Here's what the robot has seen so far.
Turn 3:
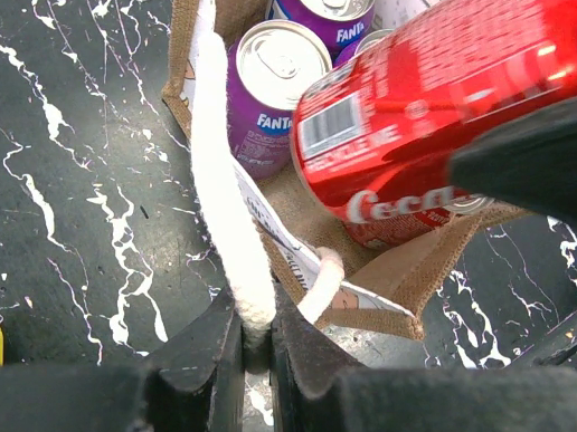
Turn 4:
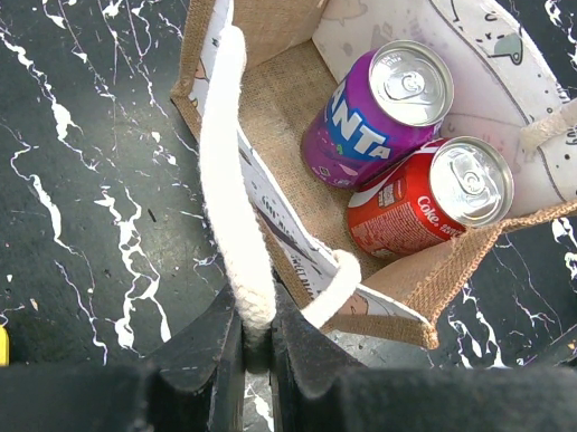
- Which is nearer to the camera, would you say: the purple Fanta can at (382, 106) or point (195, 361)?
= point (195, 361)
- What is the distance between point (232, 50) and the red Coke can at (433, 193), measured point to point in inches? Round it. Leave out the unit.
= 6
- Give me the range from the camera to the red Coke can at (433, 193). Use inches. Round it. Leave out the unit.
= 10
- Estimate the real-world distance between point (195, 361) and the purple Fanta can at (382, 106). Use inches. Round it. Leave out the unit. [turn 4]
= 8
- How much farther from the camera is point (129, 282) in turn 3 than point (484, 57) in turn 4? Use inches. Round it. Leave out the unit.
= 2
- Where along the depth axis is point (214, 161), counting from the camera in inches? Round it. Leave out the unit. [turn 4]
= 4
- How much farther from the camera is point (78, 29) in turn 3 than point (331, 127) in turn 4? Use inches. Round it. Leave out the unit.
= 2
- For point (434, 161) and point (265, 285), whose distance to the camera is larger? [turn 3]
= point (434, 161)
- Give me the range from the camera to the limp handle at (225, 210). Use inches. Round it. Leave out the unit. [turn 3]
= 4
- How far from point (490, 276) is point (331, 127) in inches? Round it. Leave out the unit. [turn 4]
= 8
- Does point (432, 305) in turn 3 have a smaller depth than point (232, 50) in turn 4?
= No.
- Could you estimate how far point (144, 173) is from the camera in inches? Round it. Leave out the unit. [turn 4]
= 13
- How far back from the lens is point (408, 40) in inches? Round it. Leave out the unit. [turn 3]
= 6
